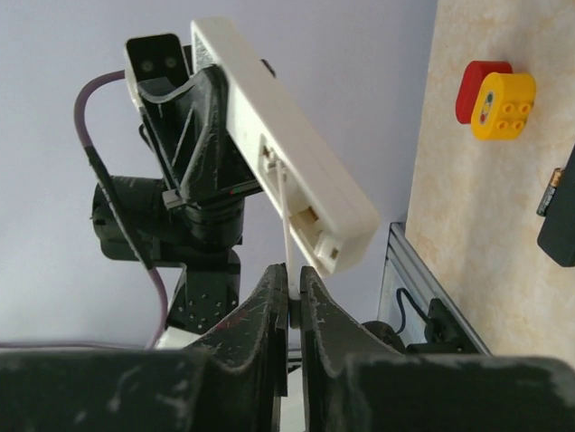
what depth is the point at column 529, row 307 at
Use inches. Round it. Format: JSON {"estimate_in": 14}
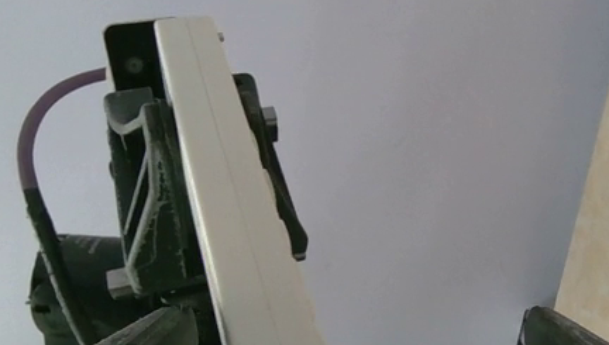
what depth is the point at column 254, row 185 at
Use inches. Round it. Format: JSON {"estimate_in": 6}
